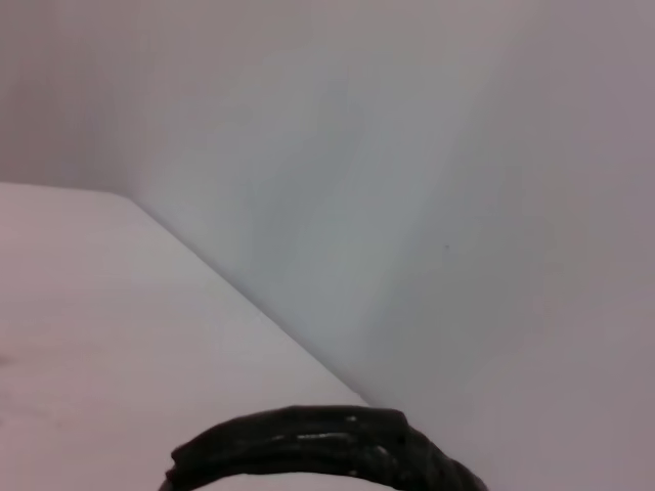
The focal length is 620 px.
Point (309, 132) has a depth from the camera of 62.7cm.
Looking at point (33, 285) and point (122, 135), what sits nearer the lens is point (33, 285).
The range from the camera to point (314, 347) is 62.6cm.
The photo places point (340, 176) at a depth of 60.2cm.
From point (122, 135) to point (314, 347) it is 43.1cm.
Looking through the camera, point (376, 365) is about 57.8cm away.
